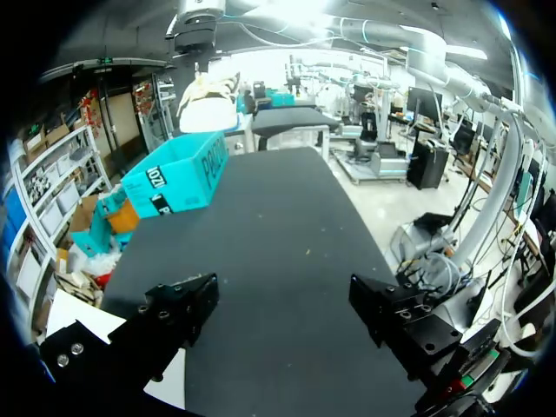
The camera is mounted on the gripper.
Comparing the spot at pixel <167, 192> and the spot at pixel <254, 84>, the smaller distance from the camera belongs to the spot at pixel <167, 192>.
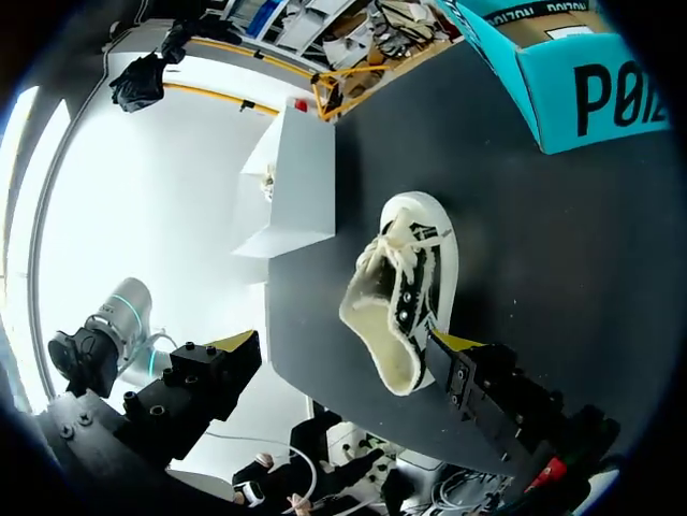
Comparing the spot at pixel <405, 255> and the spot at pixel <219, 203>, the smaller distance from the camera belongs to the spot at pixel <405, 255>.
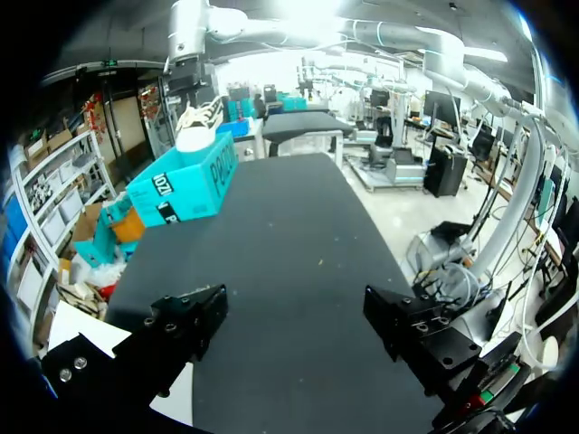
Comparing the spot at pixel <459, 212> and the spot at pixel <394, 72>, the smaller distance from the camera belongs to the spot at pixel <394, 72>.
